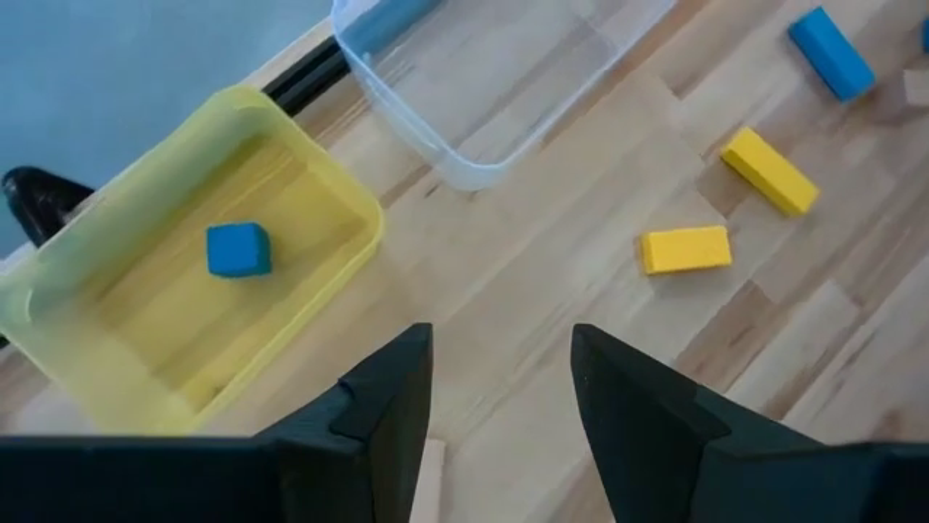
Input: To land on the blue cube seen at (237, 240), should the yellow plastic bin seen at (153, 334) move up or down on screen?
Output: Up
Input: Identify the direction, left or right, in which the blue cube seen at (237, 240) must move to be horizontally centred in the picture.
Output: Right
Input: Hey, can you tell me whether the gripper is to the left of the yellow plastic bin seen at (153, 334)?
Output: Nope
